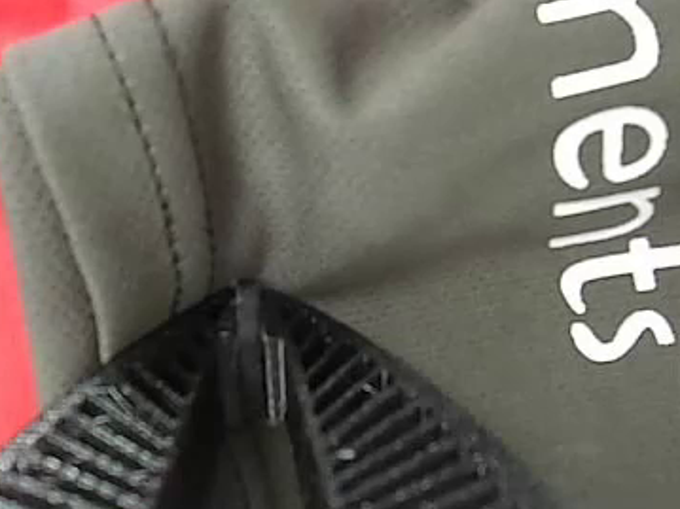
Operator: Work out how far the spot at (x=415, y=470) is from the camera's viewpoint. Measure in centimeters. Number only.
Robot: 9.1
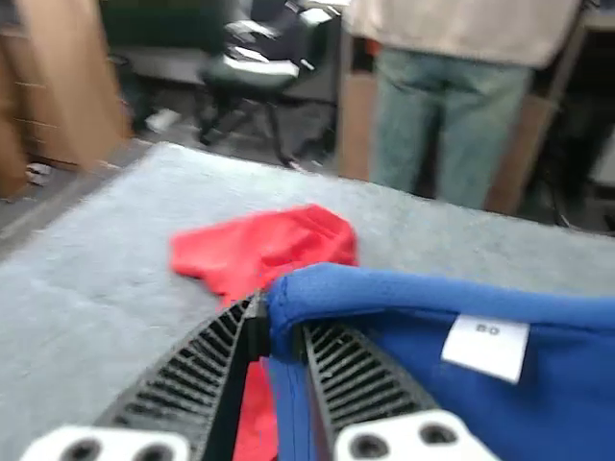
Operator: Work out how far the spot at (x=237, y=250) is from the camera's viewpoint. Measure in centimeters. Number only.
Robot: 49.0
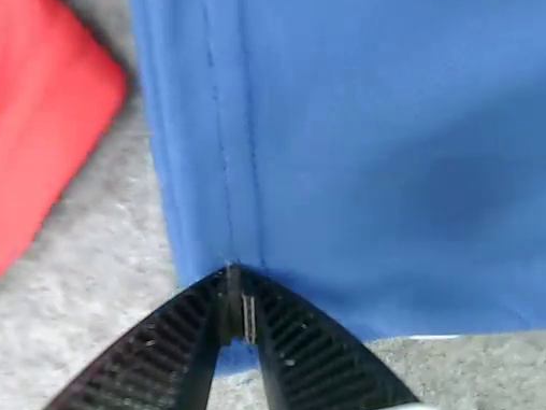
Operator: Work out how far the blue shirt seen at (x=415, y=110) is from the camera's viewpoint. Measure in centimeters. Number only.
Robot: 11.0
